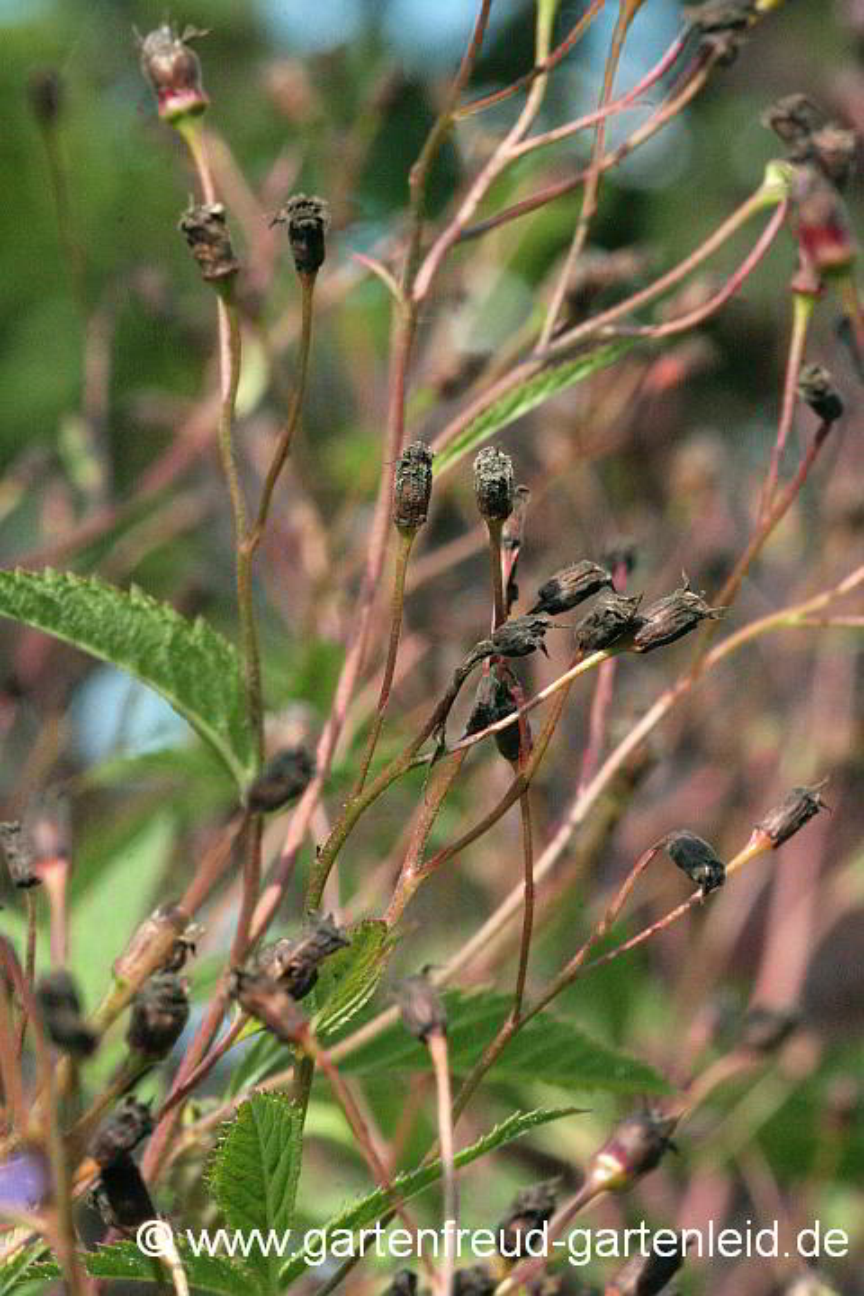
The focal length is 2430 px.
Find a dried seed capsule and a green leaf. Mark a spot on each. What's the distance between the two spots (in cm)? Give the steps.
Dried seed capsule: pixel (674, 618), depth ≈ 22.7 cm
Green leaf: pixel (517, 1059), depth ≈ 25.5 cm
Offset across the image ≈ 4.8 cm
Depth offset = 25.5 - 22.7 = 2.8 cm
Straight-line distance = sqrt(offset across the image^2 + depth offset^2) = sqrt(4.8^2 + 2.8^2) = 5.6 cm
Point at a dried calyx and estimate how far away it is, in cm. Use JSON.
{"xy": [173, 72], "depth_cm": 25.3}
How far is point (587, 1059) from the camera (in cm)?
25.6
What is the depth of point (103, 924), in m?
0.309
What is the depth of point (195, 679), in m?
0.239
